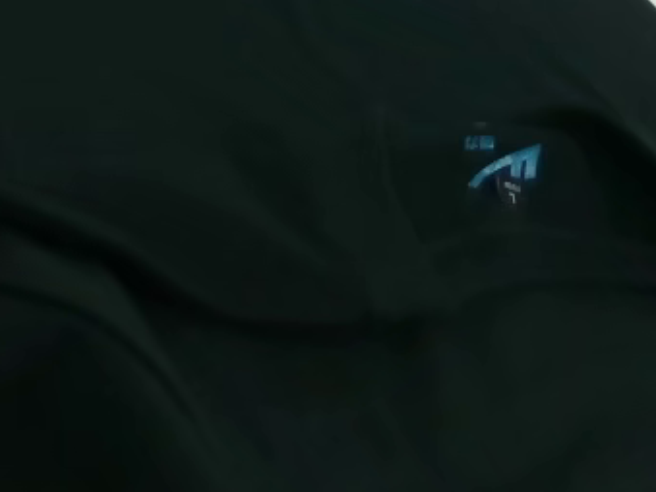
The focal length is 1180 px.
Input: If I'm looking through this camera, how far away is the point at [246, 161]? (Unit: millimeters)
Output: 362mm
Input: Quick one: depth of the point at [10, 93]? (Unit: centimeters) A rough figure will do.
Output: 33cm
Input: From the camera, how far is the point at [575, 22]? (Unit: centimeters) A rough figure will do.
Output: 57cm
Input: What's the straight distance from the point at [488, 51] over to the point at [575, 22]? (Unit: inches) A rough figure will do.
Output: 3in
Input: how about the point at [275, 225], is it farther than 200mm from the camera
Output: yes
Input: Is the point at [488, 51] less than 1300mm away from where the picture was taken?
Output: yes
